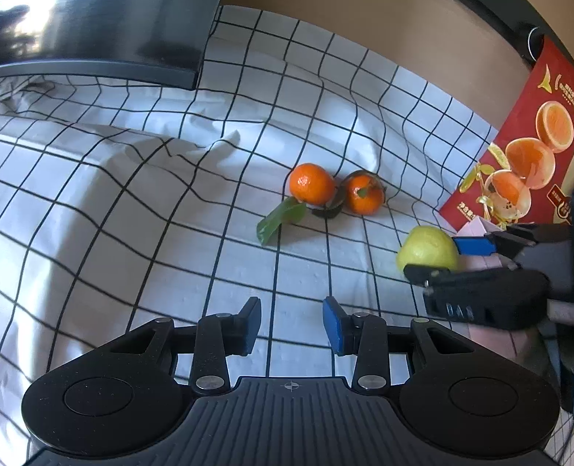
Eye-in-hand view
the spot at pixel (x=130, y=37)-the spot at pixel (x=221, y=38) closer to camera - the spot at pixel (x=130, y=37)
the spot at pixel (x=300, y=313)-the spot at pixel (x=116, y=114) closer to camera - the spot at pixel (x=300, y=313)
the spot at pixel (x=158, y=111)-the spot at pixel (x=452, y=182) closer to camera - the spot at pixel (x=158, y=111)
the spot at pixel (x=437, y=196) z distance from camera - 368 millimeters
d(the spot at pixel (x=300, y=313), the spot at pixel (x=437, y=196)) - 297 millimeters
